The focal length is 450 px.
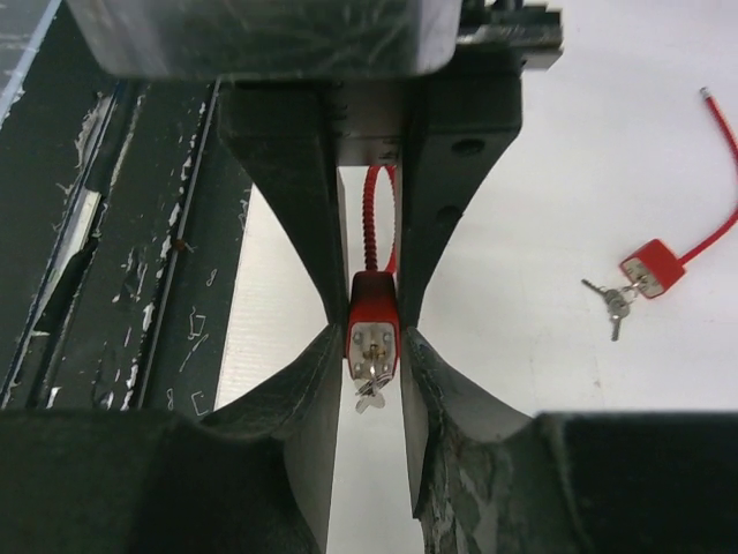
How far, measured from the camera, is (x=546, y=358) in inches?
11.58

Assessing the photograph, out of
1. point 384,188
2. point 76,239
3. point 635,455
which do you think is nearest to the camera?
point 635,455

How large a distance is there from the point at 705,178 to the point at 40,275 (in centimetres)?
50.9

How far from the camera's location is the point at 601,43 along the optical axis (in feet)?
1.469

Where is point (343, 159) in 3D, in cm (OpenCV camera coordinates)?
(-1.1, -4.4, 16.4)

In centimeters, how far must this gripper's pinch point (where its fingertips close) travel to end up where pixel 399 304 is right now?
2.1

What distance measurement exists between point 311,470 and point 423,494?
0.028 m

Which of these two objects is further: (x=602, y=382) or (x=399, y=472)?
(x=602, y=382)

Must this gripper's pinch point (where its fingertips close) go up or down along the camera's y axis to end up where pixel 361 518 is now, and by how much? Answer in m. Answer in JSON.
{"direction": "down", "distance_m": 0.106}

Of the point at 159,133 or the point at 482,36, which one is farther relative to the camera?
the point at 159,133

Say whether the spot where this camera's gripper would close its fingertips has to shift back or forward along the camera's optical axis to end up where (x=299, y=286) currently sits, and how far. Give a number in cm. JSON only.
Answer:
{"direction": "forward", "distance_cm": 13.6}

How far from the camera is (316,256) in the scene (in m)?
0.142

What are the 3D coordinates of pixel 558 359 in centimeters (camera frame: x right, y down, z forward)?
(12.2, 5.1, 29.5)

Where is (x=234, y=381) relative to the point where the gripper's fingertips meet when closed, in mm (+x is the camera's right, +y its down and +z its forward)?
(-78, 38, 106)

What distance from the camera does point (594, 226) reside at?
0.348 m

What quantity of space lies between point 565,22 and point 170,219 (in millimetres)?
426

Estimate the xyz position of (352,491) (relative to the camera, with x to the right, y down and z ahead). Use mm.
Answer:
(-11, 112, 242)

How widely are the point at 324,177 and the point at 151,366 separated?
20.8 cm

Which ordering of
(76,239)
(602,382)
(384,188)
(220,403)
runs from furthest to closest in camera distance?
1. (384,188)
2. (602,382)
3. (76,239)
4. (220,403)

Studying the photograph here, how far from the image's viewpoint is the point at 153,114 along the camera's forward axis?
1.045 feet

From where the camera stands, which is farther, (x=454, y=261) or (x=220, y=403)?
(x=454, y=261)

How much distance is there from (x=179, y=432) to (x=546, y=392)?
281 millimetres

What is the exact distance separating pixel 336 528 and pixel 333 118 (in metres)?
0.206

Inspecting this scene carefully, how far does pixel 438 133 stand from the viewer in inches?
3.73

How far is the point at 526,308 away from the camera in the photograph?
12.09 inches

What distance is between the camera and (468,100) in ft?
0.309

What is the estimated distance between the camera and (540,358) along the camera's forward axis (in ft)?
0.963
